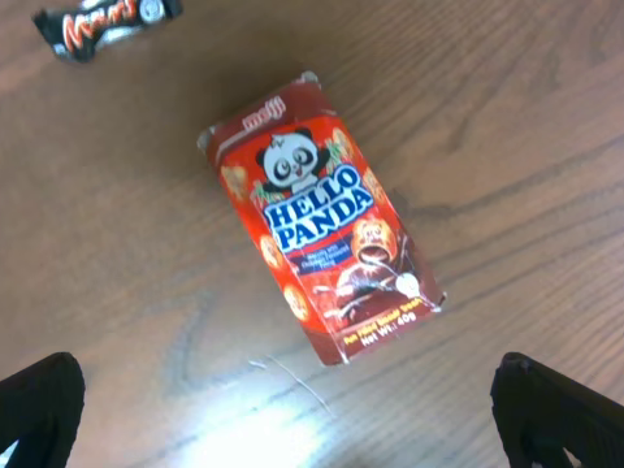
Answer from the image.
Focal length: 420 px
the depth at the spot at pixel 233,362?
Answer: That's 25.3 cm.
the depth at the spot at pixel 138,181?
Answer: That's 25.7 cm.
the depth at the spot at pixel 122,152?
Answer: That's 25.8 cm.
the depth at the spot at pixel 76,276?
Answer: That's 25.1 cm.
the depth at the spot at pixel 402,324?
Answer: That's 21.6 cm.
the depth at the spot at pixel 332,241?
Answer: That's 21.8 cm.
